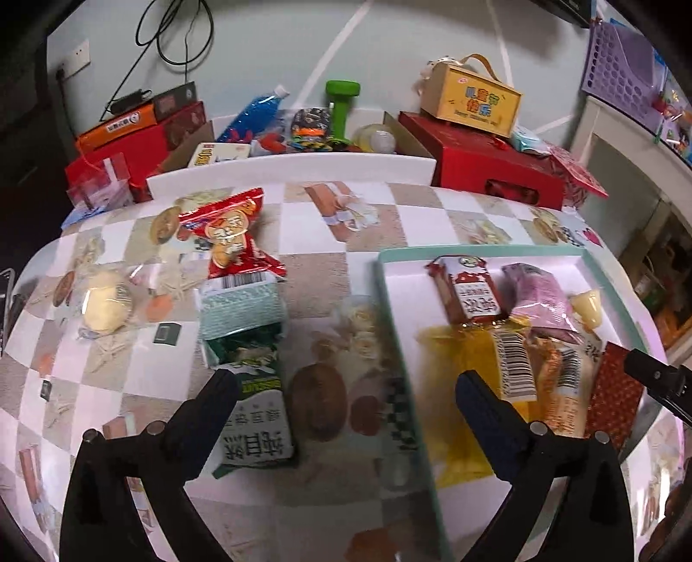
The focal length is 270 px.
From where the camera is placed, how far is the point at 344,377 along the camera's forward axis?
0.561 feet

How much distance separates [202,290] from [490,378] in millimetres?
200

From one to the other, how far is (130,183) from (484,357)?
23.36 inches

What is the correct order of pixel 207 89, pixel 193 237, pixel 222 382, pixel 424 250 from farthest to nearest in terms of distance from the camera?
1. pixel 207 89
2. pixel 193 237
3. pixel 424 250
4. pixel 222 382

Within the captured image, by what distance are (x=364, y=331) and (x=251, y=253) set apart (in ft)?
0.339

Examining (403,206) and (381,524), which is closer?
(381,524)

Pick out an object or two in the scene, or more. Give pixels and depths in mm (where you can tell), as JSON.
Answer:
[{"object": "red crimped snack bag", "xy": [232, 236], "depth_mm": 177}, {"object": "pale mint packet", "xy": [240, 309], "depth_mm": 168}, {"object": "clear-wrapped yellow cake", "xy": [106, 305]}, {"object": "green-and-white foil biscuit packet", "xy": [253, 407], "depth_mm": 131}]

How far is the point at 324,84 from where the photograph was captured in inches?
17.59

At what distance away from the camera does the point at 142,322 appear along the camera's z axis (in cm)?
18.1

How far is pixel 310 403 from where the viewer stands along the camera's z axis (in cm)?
15.8

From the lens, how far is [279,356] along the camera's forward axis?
177 millimetres

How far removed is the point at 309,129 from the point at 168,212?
0.330 meters

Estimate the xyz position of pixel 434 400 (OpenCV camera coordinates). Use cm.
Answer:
(5.9, 6.8, 16.0)

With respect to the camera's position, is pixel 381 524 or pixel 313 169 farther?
pixel 313 169

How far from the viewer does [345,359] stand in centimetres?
18.0

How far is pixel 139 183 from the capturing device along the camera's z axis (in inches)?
14.17

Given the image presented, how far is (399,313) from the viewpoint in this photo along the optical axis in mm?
203

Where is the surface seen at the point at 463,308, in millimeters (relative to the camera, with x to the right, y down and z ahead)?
(86, 8, 179)
